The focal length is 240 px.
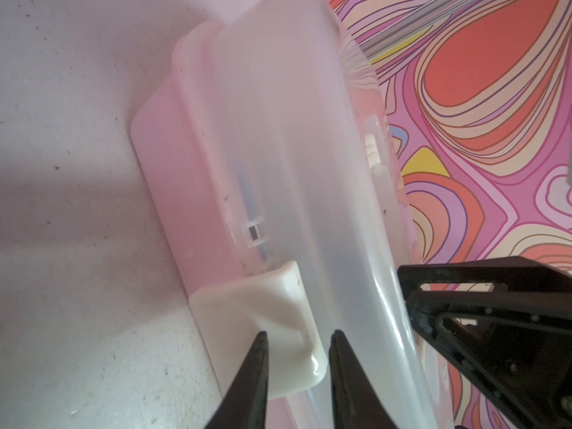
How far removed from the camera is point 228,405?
0.205ft

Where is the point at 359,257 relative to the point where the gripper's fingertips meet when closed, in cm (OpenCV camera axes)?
(2.5, -3.3, 0.1)

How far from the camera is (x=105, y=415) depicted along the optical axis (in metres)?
0.120

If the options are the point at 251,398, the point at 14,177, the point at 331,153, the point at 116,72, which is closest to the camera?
the point at 251,398

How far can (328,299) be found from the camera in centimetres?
10.3

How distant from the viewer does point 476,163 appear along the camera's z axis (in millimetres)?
537

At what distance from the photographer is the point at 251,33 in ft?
0.300

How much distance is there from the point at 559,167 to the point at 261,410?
2.294 feet

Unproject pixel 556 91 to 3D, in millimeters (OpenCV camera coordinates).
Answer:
(554, -235, 457)

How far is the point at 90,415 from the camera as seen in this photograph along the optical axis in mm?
116

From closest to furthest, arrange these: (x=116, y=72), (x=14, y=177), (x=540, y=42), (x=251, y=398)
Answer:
(x=251, y=398), (x=14, y=177), (x=116, y=72), (x=540, y=42)

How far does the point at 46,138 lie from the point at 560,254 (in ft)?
2.526

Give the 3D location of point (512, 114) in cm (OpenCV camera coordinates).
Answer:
(49.7, -20.4, 49.6)

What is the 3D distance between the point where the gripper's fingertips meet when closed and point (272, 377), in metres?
0.017

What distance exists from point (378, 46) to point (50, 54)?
729 millimetres

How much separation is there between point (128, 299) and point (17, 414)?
0.050 metres

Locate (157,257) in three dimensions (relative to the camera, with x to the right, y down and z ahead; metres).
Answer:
(-0.079, 0.025, 0.152)

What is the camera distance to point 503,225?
20.21 inches

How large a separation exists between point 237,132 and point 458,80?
0.684m

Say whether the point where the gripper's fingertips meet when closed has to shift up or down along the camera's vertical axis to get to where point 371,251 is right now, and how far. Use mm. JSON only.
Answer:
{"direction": "up", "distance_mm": 35}

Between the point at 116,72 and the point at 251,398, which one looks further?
the point at 116,72

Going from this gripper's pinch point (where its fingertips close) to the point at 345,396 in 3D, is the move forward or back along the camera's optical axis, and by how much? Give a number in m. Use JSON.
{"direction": "back", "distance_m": 0.026}

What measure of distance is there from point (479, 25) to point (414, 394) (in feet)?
2.475

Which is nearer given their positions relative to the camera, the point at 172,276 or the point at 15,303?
the point at 15,303

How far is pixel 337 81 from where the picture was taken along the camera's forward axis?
0.281ft

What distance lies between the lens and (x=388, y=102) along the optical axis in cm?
64.7

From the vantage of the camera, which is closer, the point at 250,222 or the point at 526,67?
the point at 250,222
